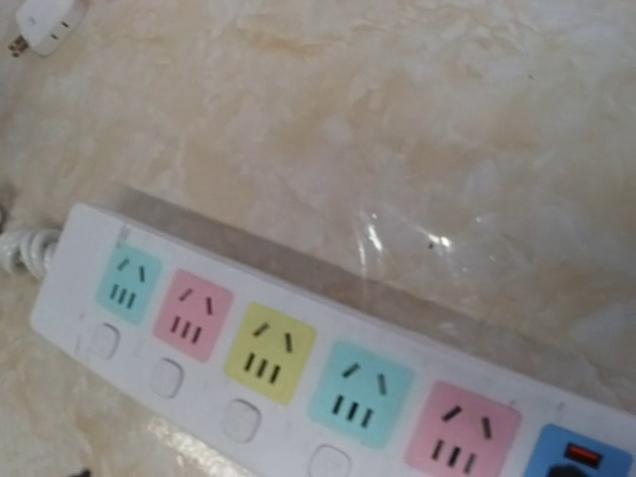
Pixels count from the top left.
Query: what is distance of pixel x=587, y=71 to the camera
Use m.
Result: Depth: 0.216m.
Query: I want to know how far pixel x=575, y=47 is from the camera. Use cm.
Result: About 22.0cm from the camera.
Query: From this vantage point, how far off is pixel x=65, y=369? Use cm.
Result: Somewhere near 27.9cm.
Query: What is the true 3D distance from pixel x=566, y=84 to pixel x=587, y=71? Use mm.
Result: Just about 13mm.
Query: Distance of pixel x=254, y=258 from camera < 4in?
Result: nope
